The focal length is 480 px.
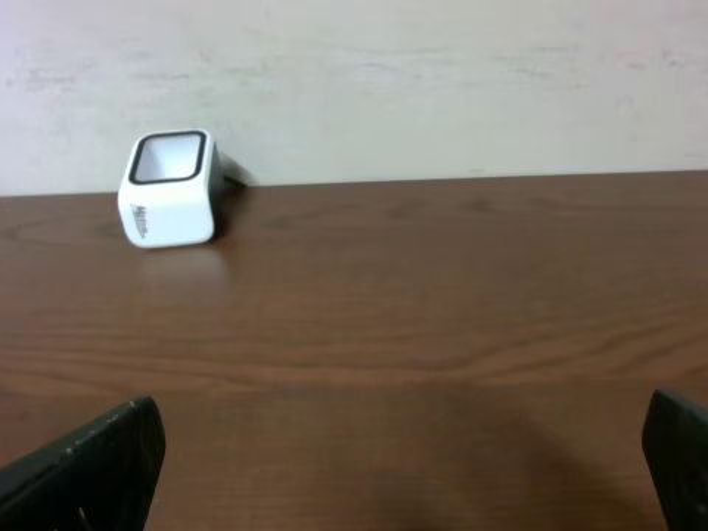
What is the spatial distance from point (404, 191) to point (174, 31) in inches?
12.30

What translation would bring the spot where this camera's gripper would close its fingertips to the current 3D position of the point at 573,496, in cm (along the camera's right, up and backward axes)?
(10.7, -8.7, -14.7)

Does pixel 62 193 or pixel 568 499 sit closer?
pixel 568 499

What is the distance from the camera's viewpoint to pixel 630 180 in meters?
0.562

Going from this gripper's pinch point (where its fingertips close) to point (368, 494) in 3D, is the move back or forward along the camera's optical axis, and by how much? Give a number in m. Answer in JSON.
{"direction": "forward", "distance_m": 0.162}

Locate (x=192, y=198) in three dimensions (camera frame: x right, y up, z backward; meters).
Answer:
(-0.157, 0.066, -0.485)

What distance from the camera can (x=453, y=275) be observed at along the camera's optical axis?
1.394ft

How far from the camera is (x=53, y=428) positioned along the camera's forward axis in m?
0.321

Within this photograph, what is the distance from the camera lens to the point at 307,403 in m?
0.316

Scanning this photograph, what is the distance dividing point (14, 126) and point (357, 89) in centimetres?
42.4

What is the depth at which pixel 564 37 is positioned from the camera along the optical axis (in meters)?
0.510

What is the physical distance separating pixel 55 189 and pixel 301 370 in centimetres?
50.7

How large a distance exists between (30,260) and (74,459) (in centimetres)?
52.3

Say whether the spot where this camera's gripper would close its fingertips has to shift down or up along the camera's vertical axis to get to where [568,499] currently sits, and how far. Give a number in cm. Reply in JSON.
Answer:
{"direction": "down", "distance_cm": 8.8}

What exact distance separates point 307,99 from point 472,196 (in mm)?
227

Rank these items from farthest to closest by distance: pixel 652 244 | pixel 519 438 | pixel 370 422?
pixel 652 244 > pixel 370 422 > pixel 519 438

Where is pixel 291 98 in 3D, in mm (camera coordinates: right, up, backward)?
(-73, 198, -572)

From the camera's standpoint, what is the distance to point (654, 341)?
330 mm

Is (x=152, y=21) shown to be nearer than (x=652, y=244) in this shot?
No

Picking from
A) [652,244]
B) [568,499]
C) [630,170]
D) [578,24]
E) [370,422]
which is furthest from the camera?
[630,170]

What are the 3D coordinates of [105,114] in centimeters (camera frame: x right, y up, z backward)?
(-29.8, 18.3, -60.1)

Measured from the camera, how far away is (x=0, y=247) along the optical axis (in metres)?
0.545

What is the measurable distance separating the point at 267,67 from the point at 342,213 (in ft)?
0.618

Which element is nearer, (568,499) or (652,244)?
(568,499)

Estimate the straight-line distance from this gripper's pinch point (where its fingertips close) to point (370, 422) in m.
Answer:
0.211

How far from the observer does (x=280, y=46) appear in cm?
54.3

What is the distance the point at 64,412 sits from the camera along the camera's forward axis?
0.333 metres
